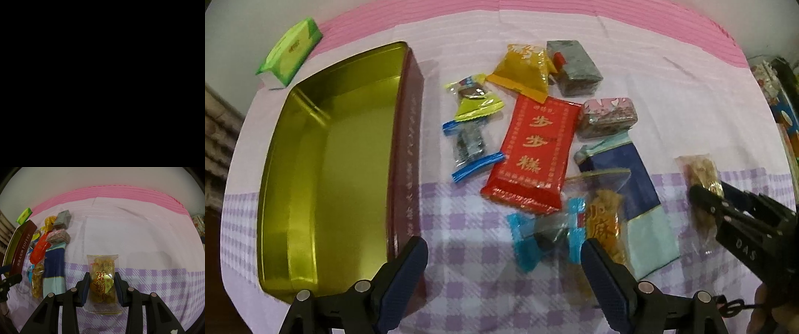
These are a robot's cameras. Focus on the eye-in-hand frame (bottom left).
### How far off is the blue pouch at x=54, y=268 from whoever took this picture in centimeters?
12.5

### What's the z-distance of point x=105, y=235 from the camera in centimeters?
15.8

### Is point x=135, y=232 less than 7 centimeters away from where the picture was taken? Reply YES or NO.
NO.

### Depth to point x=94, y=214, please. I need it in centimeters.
19.0

